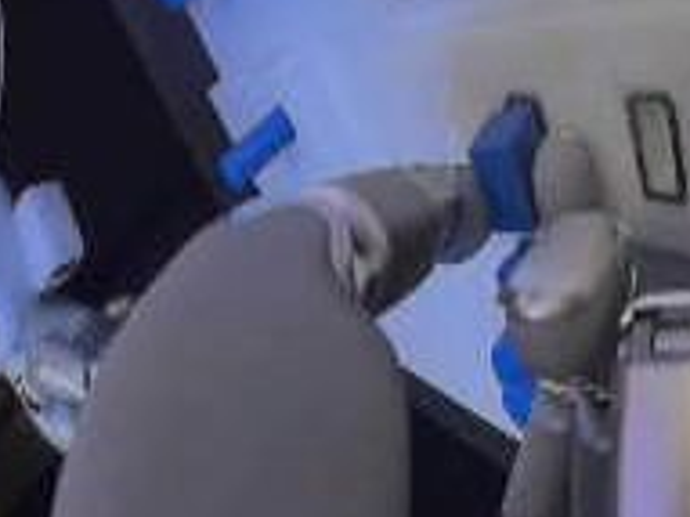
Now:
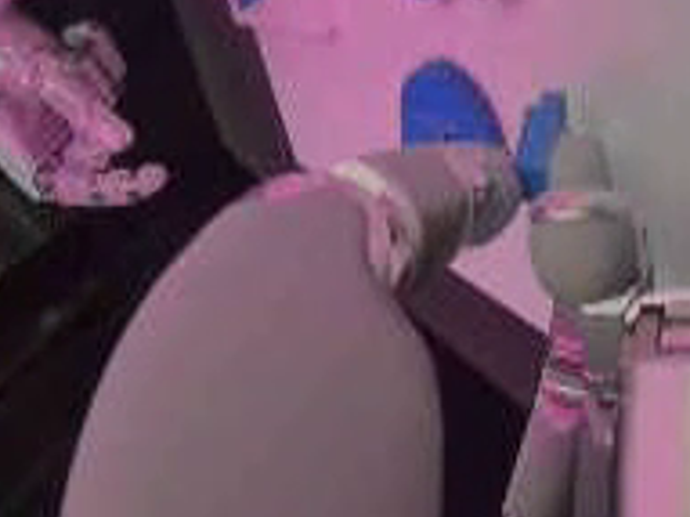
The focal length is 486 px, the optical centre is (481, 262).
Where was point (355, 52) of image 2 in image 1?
[433, 294]
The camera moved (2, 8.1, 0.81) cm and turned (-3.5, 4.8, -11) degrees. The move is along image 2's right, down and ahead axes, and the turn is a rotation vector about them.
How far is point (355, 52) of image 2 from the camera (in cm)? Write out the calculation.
In image 1: (433, 294)
Lens distortion: too large to triangulate
Depth by eye ~ 24.8 cm
